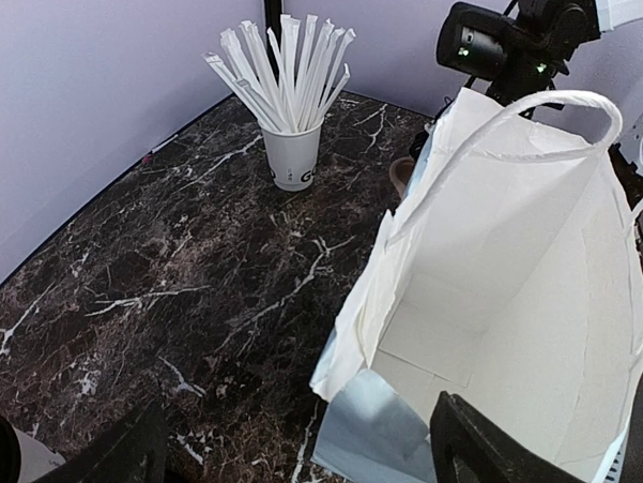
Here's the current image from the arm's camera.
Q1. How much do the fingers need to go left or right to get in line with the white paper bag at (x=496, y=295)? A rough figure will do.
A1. Right by 20 centimeters.

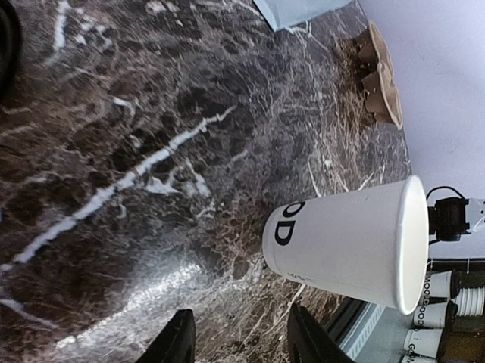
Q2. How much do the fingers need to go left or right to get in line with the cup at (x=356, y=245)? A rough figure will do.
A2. Right by 6 centimeters.

